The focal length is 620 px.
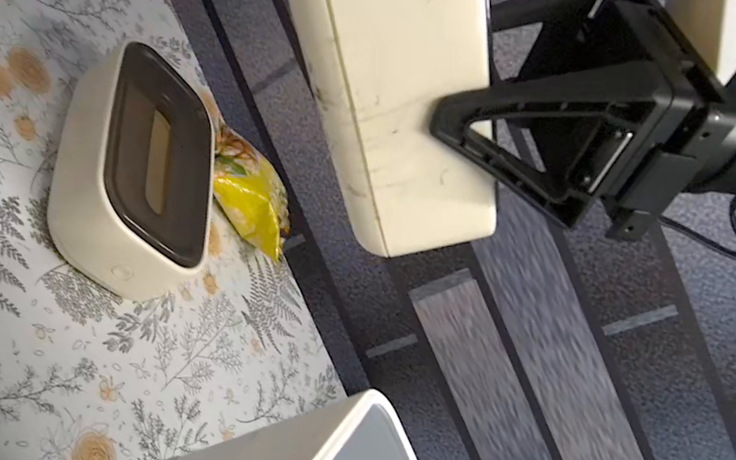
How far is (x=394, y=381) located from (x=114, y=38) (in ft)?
1.692

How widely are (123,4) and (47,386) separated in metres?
0.423

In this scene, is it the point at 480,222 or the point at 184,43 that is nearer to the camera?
the point at 480,222

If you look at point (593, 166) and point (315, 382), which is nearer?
point (593, 166)

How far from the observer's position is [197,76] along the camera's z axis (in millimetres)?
739

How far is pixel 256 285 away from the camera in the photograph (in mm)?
678

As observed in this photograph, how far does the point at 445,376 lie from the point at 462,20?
60.9 centimetres

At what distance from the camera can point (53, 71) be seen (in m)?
0.516

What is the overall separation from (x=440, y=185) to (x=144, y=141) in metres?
0.274

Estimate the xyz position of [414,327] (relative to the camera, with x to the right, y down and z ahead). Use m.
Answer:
(0.054, 0.119, 0.815)

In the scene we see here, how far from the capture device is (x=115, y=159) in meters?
0.436

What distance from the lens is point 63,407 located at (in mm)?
386

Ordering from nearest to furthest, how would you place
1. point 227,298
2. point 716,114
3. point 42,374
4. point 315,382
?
point 716,114
point 42,374
point 227,298
point 315,382

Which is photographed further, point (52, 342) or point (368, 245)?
point (52, 342)

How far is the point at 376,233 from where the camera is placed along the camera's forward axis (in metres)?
0.330

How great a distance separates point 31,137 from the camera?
1.512 feet

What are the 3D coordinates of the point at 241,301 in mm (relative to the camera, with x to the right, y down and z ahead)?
(-134, 71, 641)

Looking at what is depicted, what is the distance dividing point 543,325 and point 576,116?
522 millimetres

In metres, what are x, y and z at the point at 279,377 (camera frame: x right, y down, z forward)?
(-0.095, 0.148, 0.649)

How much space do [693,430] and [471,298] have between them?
0.878 ft

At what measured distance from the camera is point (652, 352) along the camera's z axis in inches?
29.60

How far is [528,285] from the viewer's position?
77.2 cm

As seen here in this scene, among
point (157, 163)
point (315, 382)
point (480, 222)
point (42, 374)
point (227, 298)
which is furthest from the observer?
point (315, 382)
